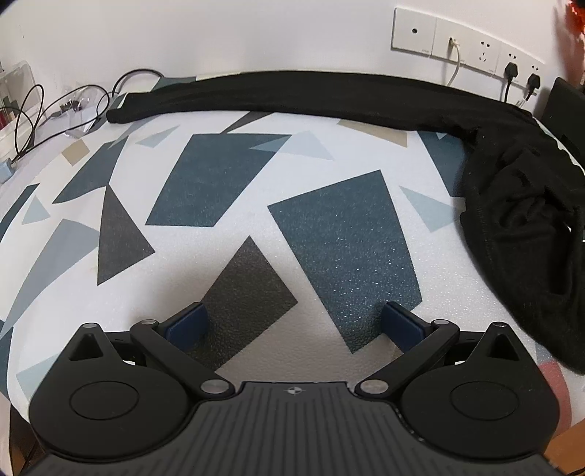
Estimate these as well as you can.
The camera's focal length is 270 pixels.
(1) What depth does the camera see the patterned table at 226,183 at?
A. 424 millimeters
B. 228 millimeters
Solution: B. 228 millimeters
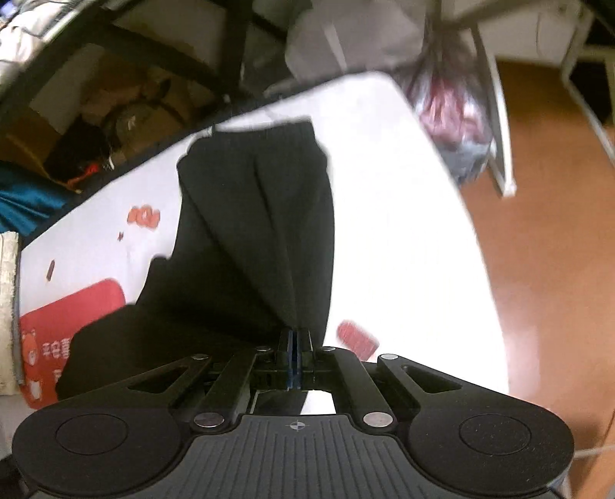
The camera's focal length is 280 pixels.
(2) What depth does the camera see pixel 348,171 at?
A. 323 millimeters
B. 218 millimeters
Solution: B. 218 millimeters
